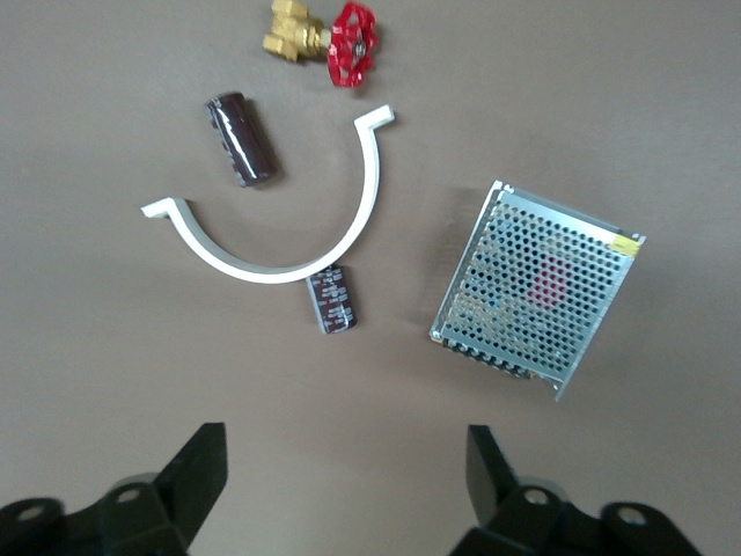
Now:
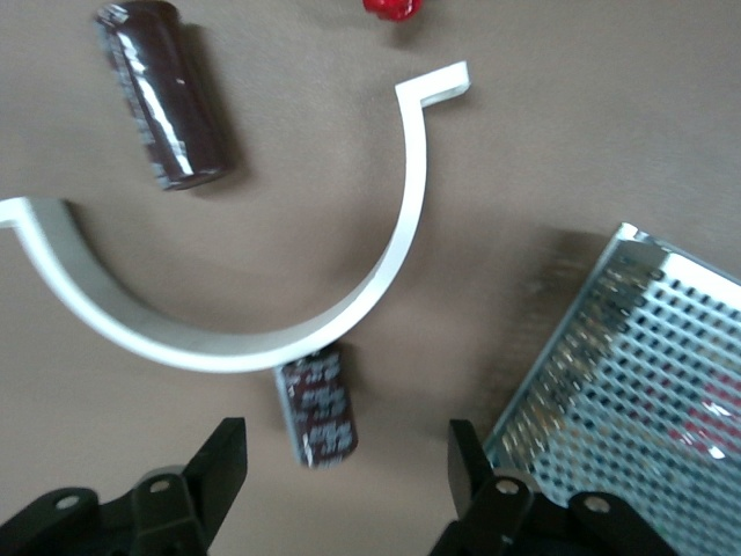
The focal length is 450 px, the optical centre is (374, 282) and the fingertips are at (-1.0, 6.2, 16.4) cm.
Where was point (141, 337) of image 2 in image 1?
[235, 269]
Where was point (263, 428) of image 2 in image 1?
[303, 318]
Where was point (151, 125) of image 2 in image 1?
[233, 154]
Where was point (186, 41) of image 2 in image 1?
[248, 108]
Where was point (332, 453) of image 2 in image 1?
[342, 323]
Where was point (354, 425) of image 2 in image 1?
[354, 309]
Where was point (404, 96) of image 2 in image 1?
[359, 126]
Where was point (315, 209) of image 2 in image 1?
[321, 191]
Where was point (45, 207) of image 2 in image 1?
[179, 203]
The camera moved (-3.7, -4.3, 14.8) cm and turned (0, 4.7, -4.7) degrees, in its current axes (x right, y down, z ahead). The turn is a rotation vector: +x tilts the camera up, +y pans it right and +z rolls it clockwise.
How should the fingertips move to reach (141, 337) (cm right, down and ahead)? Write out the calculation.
Same point in image 1: (235, 269)
Lens distortion: small
With the camera's turn undone = (235, 269) rotated by (0, -4.7, 4.7) degrees = (195, 255)
Parallax in y = 255 - 337 = -82 px
Pixels from centre = 255 - 282 = -27 px
Depth = (focal length * move down - pixels from centre * move ahead) / parallax = (450 * (-4.3) - (-27) * 14.8) / (-82) = (-1935 - (-399.6)) / (-82) = -1535.4 / (-82) = 18.7 cm
Right of the camera = (x - centre x) * depth / focal length = (141 - 374) * 18.7 / 450 = -9.7 cm
Down from the camera = (y - centre y) * depth / focal length = (337 - 282) * 18.7 / 450 = 2.3 cm
Offset = (right, down, depth) - fingertips = (-9.7, 2.3, 18.7) - (-1.0, 6.2, 16.4) = (-8.7, -3.9, 2.3) cm
Between the fingers? no
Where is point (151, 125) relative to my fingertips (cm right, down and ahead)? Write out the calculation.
Same point in image 1: (233, 154)
Lens distortion: small
With the camera's turn undone = (233, 154) rotated by (0, -4.7, 4.7) degrees = (203, 137)
Parallax in x = 203 - 151 = 52 px
Pixels from centre = 203 - 374 = -171 px
Depth = (focal length * move right - pixels from centre * move ahead) / parallax = (450 * (-3.7) - (-171) * 14.8) / 52 = (-1665 - (-2530.8)) / 52 = 865.8 / 52 = 16.6 cm
Right of the camera = (x - centre x) * depth / focal length = (151 - 374) * 16.6 / 450 = -8.2 cm
Down from the camera = (y - centre y) * depth / focal length = (125 - 282) * 16.6 / 450 = -5.8 cm
Offset = (right, down, depth) - fingertips = (-8.2, -5.8, 16.6) - (-1.0, 6.2, 16.4) = (-7.2, -12.0, 0.2) cm
Between the fingers? no
